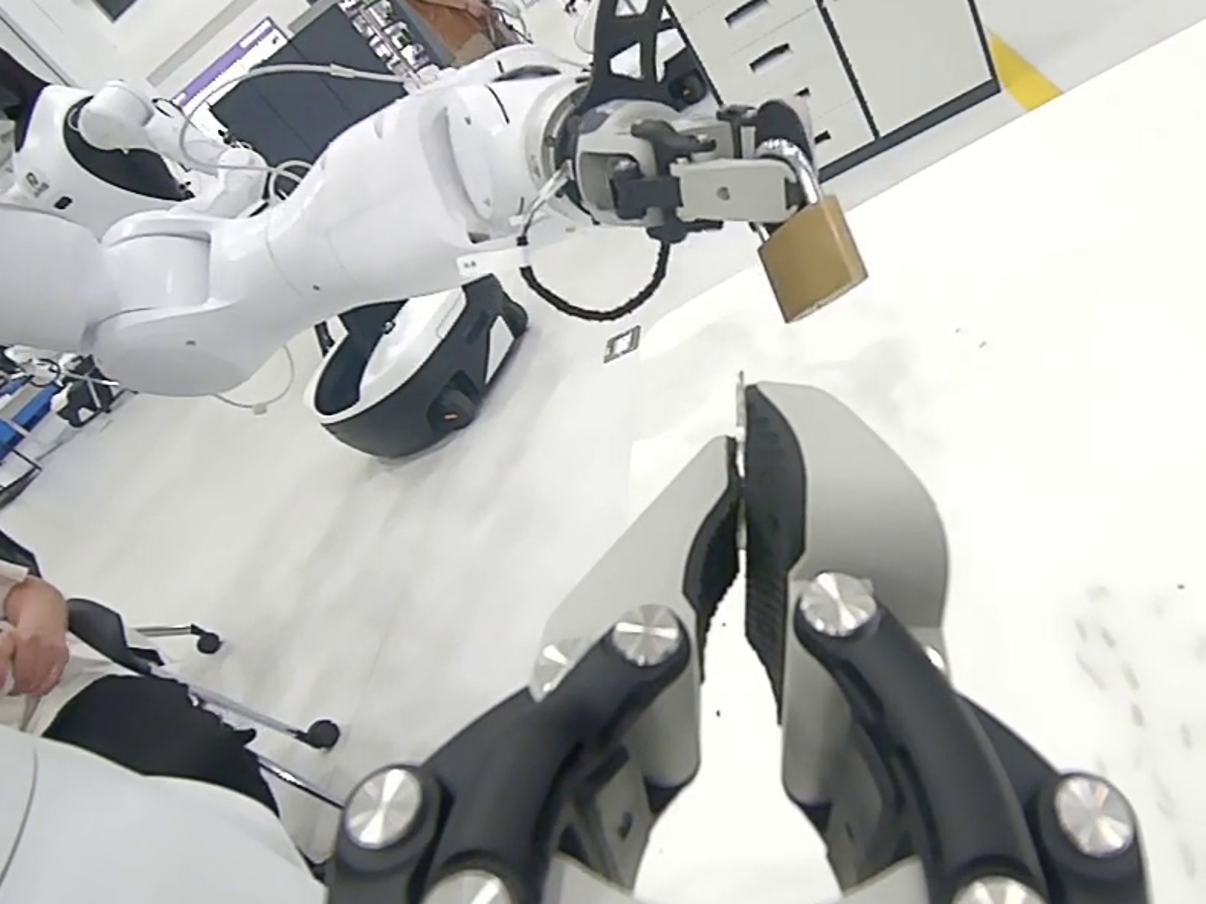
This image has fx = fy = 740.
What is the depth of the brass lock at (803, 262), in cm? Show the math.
True span ≈ 3.5 cm
Endpoints: (770, 280), (852, 236)
Span in pixels = √((852 - 770)² + (280 - 236)²) = 93 px
Distance from the camera = focal length × true span / span in pixels = 740 × 3.5 / 93 = 27.8 cm
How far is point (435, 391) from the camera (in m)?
2.173
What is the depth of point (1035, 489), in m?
0.331
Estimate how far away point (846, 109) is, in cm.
206.7
